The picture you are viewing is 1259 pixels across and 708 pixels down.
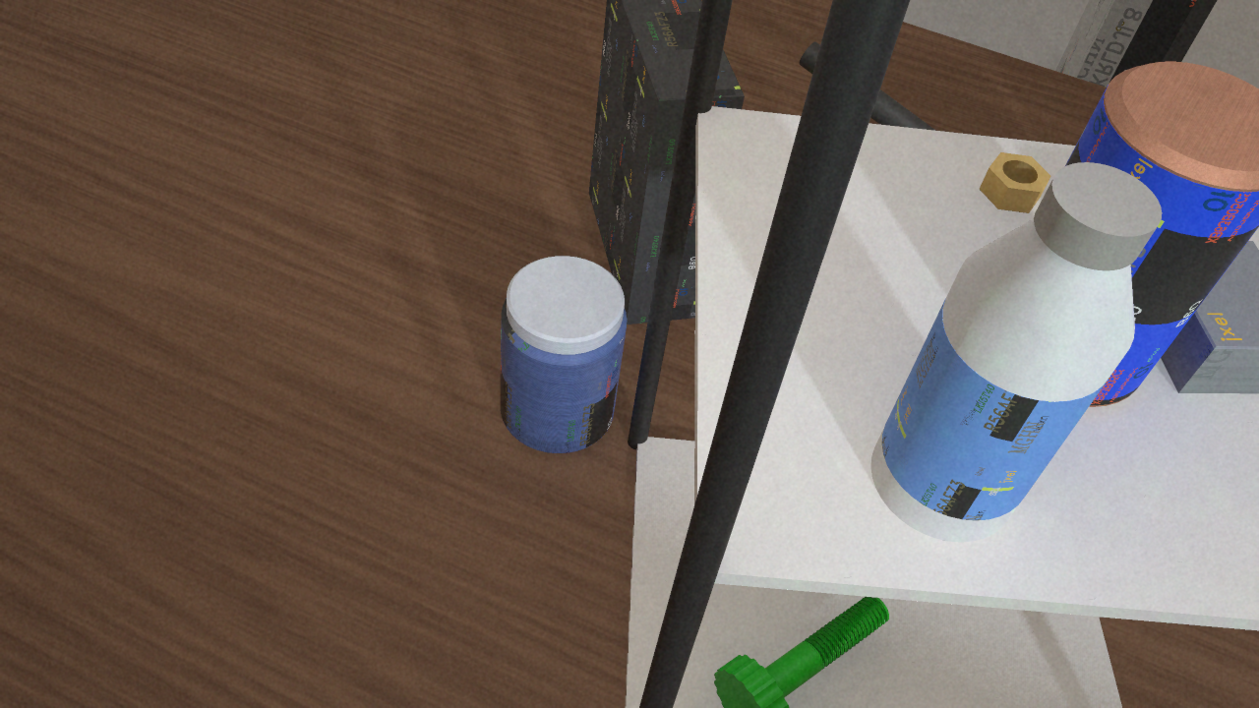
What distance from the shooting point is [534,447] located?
2.402 feet

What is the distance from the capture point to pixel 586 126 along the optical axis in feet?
3.189

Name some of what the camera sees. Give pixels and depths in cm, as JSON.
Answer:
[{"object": "bolt", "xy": [798, 663], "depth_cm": 61.4}, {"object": "bottle", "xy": [1016, 356], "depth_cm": 31.0}]

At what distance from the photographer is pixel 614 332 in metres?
0.668

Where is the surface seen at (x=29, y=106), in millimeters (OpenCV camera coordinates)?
(-512, -211, 915)

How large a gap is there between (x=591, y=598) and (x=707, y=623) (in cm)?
7.4

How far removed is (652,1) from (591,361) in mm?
257

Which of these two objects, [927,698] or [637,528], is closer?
[927,698]

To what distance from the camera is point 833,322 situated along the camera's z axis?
1.462 ft

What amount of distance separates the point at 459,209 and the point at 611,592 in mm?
365

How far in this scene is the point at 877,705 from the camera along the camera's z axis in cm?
63.8

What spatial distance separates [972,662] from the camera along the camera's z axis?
2.173ft

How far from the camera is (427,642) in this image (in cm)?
64.3

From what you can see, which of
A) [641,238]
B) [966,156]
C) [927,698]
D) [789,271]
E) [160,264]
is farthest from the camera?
[160,264]

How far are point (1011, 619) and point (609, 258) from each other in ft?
1.305

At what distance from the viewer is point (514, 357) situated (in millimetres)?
674

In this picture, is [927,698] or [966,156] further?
[927,698]

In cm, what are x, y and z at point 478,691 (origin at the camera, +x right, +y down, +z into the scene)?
(-8.8, 19.8, 62.7)
